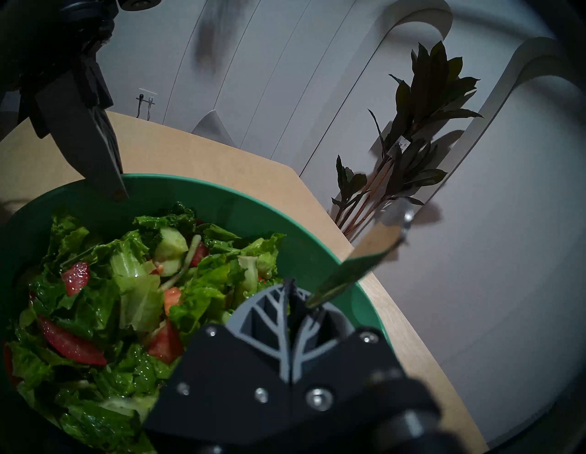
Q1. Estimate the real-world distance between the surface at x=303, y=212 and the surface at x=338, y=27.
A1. Best guess: 249.4 centimetres.

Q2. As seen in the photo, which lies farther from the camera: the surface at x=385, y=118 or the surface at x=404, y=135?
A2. The surface at x=385, y=118 is the farther one.

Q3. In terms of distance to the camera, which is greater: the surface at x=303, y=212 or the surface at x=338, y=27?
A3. The surface at x=338, y=27 sits farther back.

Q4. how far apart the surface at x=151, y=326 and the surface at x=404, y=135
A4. 137.1 centimetres or so.

